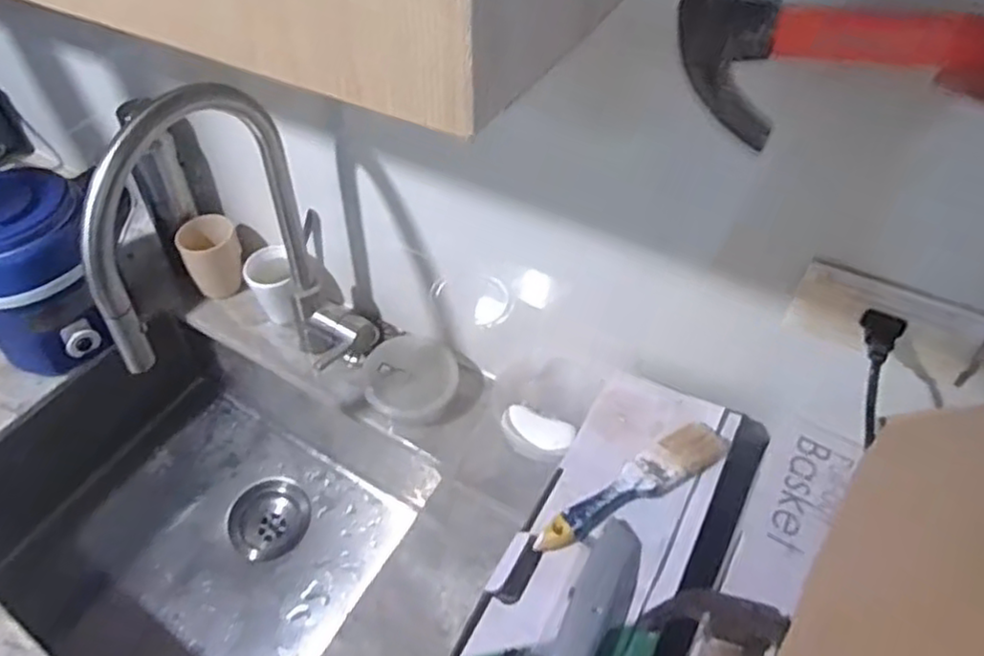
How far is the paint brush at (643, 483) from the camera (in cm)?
57.8
